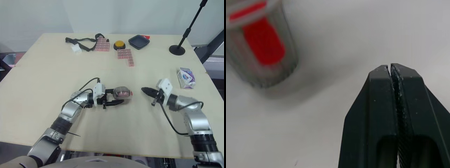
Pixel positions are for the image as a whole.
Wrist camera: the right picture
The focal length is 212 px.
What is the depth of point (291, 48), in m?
0.16
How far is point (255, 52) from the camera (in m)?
0.13
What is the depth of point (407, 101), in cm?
6.6
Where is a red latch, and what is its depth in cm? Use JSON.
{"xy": [263, 40], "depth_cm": 12.5}
